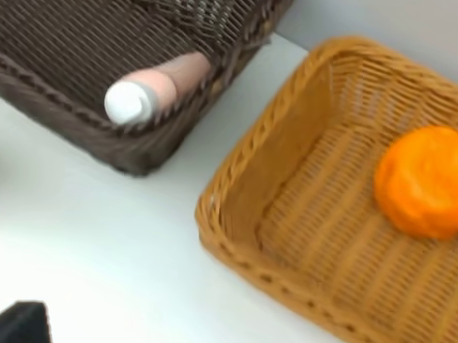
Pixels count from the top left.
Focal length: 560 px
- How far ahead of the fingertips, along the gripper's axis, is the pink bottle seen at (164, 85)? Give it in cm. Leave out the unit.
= 22.4
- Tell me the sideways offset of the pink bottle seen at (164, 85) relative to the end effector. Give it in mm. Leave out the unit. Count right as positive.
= -49
